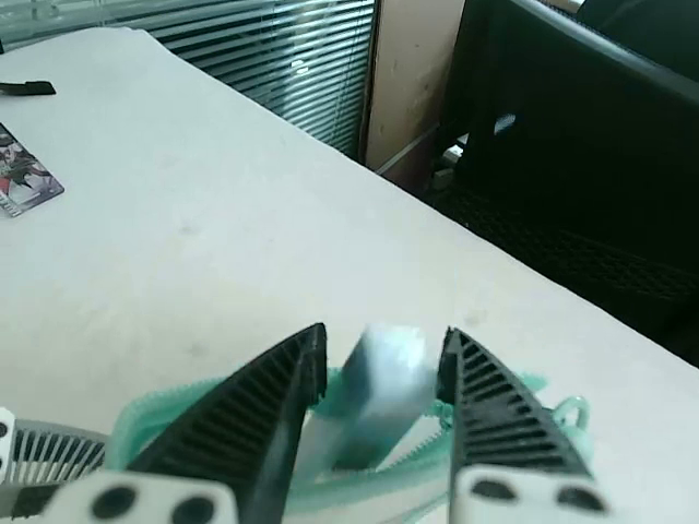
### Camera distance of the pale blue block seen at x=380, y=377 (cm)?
12.5 centimeters, roughly.

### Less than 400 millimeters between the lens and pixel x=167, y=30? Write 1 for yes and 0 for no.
0

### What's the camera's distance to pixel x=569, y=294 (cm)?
It's roughly 42.7 centimeters from the lens.

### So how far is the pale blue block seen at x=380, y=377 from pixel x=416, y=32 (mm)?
roughly 1126 millimeters

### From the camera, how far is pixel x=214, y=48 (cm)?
83.3 centimeters.

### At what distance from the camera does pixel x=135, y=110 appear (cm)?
51.0 centimeters.

